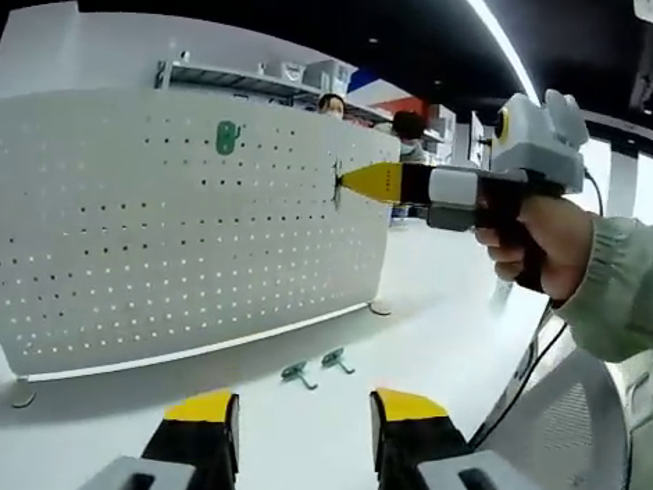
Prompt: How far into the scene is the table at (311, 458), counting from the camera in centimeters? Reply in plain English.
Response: Its depth is about 25.2 cm.

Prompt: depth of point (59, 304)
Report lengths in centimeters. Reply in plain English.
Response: 24.0 cm.

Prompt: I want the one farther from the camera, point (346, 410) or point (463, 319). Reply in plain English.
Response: Point (463, 319), by depth.

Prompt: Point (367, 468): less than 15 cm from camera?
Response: No

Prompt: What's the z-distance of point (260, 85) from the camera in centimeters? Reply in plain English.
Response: Maybe 244.0 cm.

